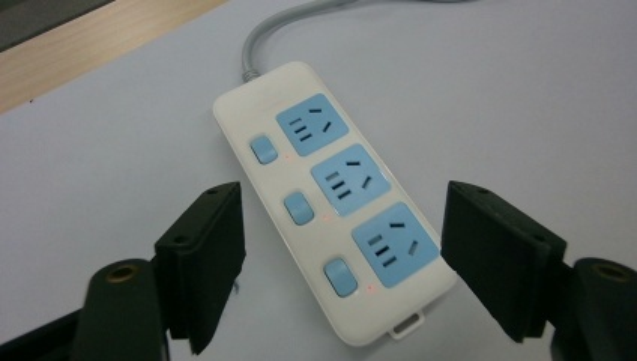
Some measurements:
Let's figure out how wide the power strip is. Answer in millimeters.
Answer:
69
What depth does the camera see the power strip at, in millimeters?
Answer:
171
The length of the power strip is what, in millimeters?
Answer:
176
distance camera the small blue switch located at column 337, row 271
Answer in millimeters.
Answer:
164
